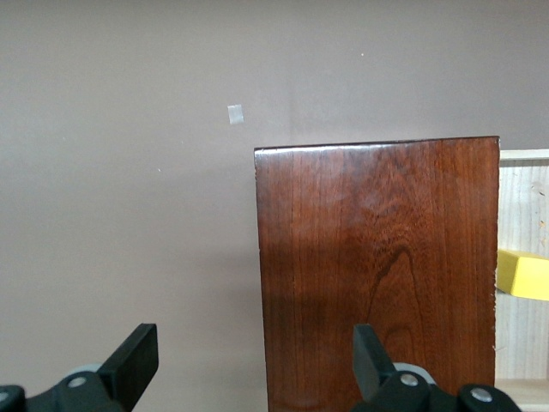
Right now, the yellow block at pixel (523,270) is 0.381 m from the gripper tips.
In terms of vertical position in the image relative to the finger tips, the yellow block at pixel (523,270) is further up.
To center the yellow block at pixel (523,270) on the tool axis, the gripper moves 0.304 m right and 0.030 m down.
